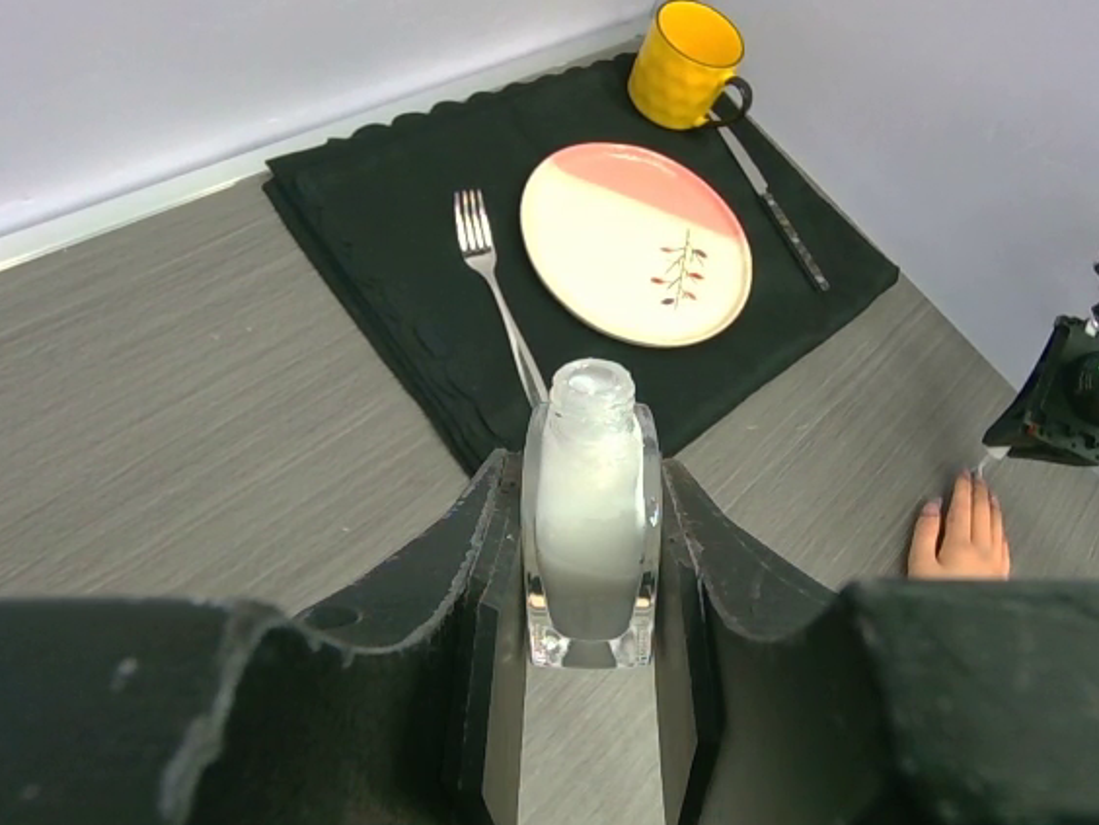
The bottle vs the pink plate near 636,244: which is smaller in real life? bottle
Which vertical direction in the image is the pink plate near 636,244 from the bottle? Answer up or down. up
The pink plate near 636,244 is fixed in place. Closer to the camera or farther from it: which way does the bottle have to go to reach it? farther
